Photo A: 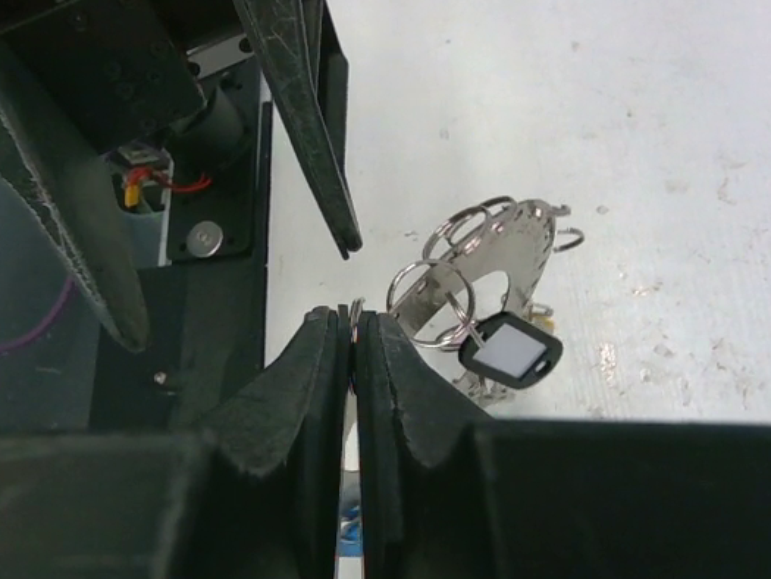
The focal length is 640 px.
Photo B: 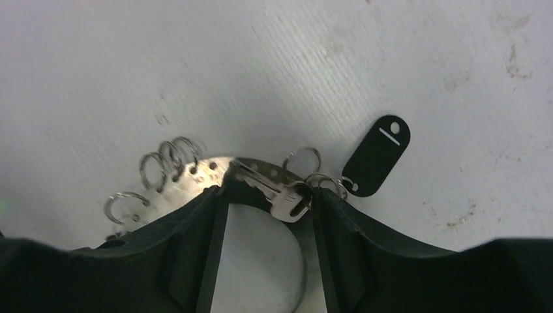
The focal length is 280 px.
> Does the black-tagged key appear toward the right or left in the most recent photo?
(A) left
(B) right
B
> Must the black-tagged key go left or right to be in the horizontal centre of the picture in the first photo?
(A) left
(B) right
A
